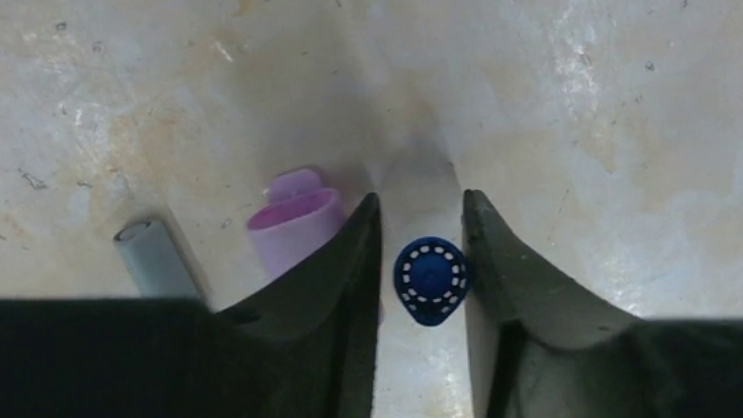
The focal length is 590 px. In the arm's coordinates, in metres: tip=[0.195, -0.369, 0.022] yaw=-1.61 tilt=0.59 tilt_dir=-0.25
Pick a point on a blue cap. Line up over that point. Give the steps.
Blue cap: at (430, 271)
Where the gripper would land: (426, 205)
Offset right in the image: about -0.003 m
Offset up in the image: about 0.000 m
Image right, in the arm's axes = (cos(yaw), sin(yaw)) = (cos(-1.61), sin(-1.61)) = (-0.039, -0.999)
Image up, in the arm's axes = (-sin(yaw), cos(yaw)) = (0.999, -0.039)
Move = offset right * image right + offset up * image up = -0.003 * (-0.039, -0.999) + 0.000 * (0.999, -0.039) = (0.000, 0.003) m
Target = tip + move = (0.195, -0.369) + (0.000, 0.003) = (0.195, -0.366) m
Length of the move = sqrt(0.000^2 + 0.003^2) = 0.003 m
Already lined up (within 0.02 m)? 0.003 < 0.02, so yes
